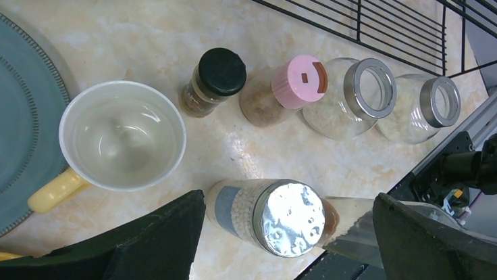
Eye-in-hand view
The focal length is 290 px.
### Are the gripper fingertips closer than 10 cm to the white mug at column 119, row 135?
No.

### Looking at the fingertips, which is closer: the silver-lidded jar at column 278, row 215 or the black-capped shaker at column 214, row 80?
silver-lidded jar

### By how much, and which way, is the pink-capped shaker at column 292, row 84 off to the side of the gripper in cm? Count right as positive.
+0.6

### If the end effector travels 30 cm straight along where it's pointed, does it stop short of the pink-capped shaker at column 292, row 84?
No.

